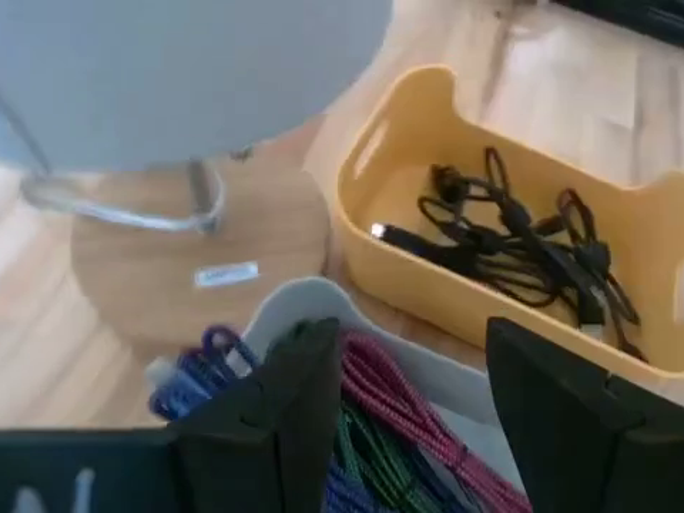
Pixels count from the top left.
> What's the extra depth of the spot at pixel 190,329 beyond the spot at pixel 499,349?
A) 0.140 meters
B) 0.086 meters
A)
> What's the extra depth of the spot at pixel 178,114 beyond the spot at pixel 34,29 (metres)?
0.020 meters
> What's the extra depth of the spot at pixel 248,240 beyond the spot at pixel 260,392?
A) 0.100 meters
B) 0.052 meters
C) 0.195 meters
C)
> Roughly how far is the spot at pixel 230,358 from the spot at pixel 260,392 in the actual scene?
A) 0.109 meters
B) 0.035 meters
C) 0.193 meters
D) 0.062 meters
A)
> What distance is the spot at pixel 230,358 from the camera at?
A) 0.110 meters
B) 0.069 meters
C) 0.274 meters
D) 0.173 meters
D)
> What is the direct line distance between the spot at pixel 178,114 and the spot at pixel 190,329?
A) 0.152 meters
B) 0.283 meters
A)
